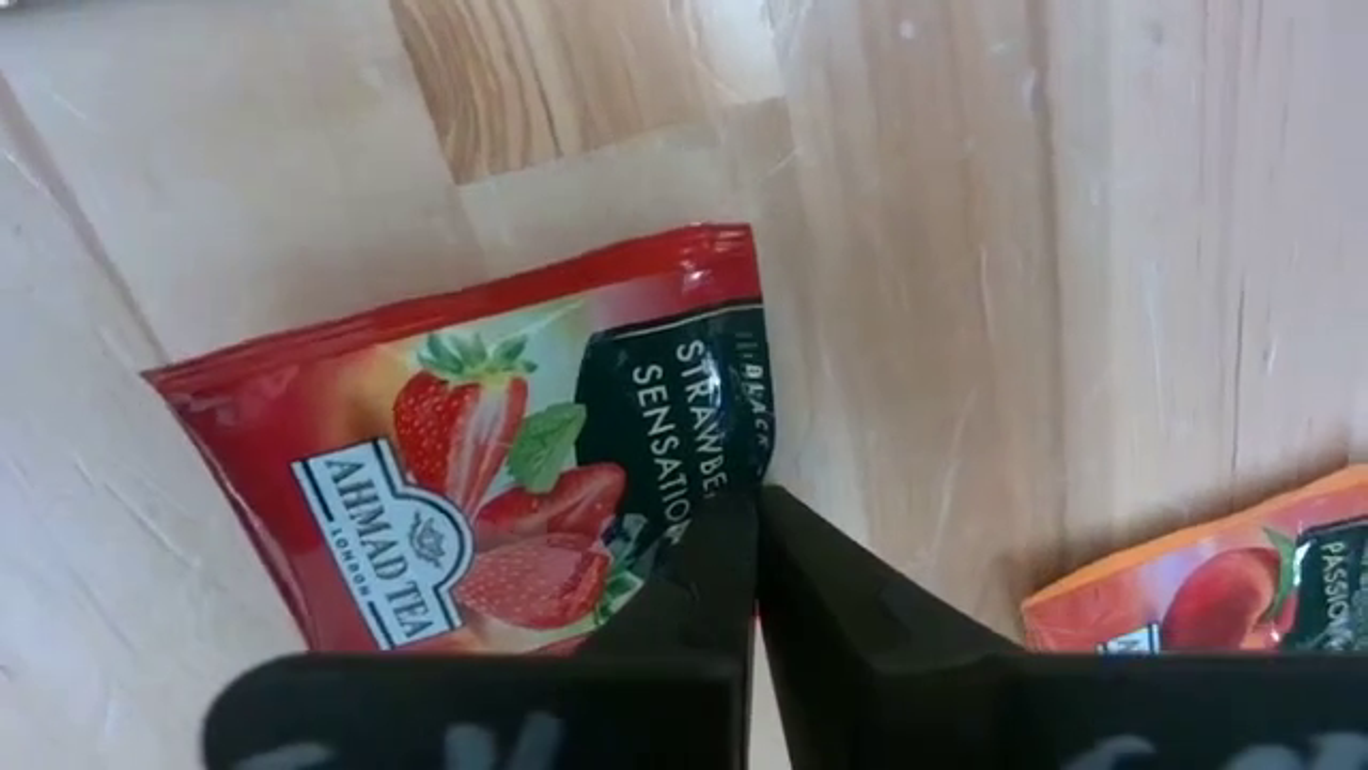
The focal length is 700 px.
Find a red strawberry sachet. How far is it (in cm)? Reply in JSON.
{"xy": [473, 441], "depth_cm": 9.2}
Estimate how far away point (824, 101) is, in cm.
9.1
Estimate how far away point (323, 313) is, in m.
0.093
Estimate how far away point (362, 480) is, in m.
0.091
